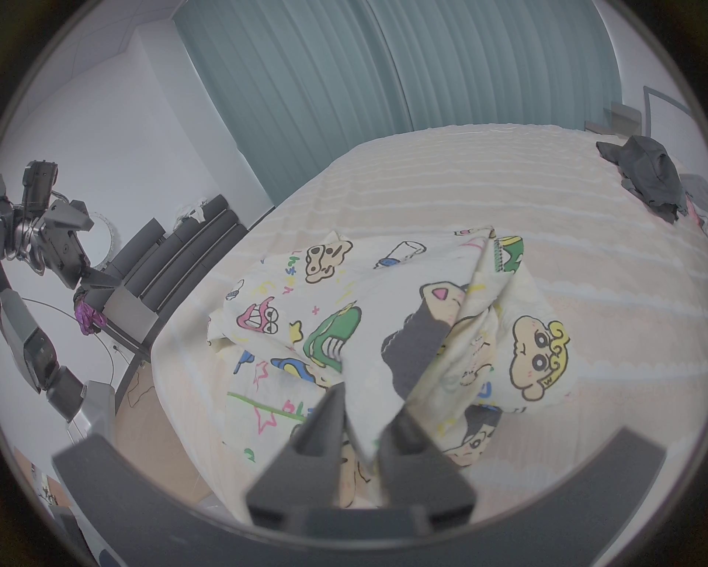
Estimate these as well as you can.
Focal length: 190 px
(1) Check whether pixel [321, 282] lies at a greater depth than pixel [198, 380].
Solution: no
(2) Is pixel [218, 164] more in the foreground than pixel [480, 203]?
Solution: no
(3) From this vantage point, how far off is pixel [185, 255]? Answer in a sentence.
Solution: I'd estimate 131.3 centimetres.
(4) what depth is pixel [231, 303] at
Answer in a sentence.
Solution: I'd say 18.3 centimetres.
